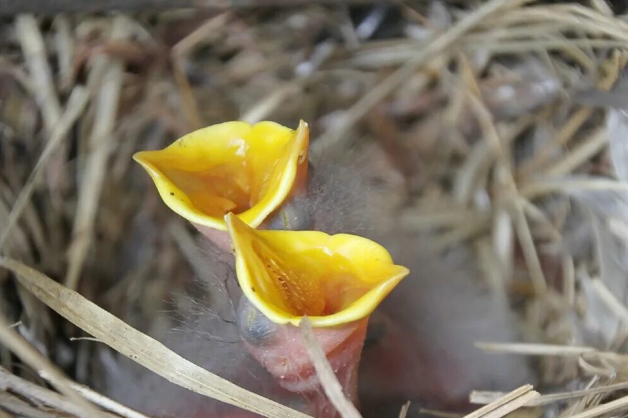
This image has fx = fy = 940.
> What's the depth of point column 538, row 191 in this frame? Roughly is fine.
approximately 12 centimeters
> I want to know how far the dry grass blade near column 97, row 154 is from the camera. Roughly is fine.
approximately 11 centimeters
> the camera and the thin stick near column 351, row 413 less than 4 centimeters apart?
no
> Is point column 5, row 130 less than 20 centimeters away from where the picture was taken?
yes
> what is distance of point column 163, row 86 to the camera
Roughly is fine.
approximately 12 centimeters
